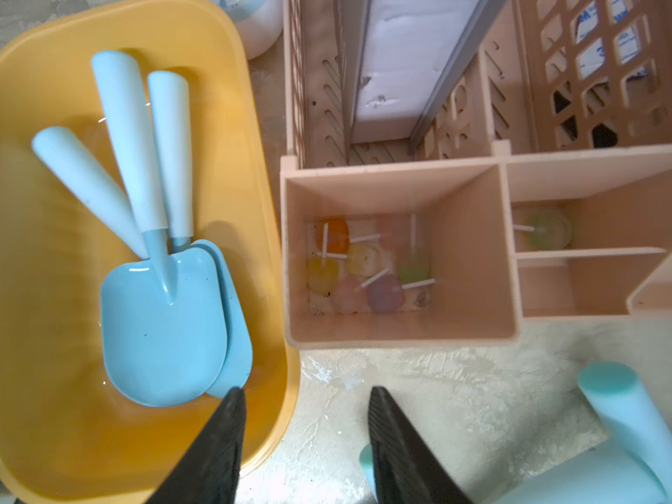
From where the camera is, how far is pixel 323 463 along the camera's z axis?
0.19 meters

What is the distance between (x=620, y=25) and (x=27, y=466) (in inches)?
13.82

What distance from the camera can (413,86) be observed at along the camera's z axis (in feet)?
0.49

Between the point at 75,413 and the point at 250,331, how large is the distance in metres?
0.11

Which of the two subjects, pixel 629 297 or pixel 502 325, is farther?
pixel 629 297

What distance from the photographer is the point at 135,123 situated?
6.49 inches

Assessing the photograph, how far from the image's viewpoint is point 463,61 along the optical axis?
12.9 cm

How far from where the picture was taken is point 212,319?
0.569ft

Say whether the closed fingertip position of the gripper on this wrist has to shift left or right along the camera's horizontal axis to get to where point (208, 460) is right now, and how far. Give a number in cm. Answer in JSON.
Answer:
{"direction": "left", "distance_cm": 2.0}

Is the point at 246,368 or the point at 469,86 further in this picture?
the point at 246,368

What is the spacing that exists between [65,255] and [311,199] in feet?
0.58

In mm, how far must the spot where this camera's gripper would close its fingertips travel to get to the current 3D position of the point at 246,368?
93

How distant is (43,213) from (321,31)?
230 mm

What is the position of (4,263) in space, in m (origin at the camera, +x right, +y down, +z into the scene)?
(-0.186, 0.006, 0.139)

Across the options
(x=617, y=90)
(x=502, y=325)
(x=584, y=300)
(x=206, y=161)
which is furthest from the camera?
(x=206, y=161)

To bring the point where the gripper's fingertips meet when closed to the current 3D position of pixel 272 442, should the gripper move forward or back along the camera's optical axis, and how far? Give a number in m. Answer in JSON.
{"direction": "forward", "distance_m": 0.031}

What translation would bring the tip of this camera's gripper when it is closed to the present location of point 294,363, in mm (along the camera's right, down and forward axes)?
(-10, -1, 36)

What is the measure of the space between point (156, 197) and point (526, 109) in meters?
0.26

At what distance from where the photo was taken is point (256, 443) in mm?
130

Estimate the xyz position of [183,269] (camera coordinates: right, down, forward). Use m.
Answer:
(-0.101, 0.011, 0.177)

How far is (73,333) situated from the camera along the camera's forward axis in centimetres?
17.2

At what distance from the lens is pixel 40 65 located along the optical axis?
0.520 feet

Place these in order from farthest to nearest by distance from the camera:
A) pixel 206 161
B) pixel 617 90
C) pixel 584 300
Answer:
1. pixel 206 161
2. pixel 584 300
3. pixel 617 90

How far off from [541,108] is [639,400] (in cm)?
16.8

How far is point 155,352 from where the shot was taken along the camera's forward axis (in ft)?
0.55

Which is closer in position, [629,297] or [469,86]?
[469,86]

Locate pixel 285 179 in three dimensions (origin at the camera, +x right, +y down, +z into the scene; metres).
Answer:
(-0.020, -0.026, 0.110)
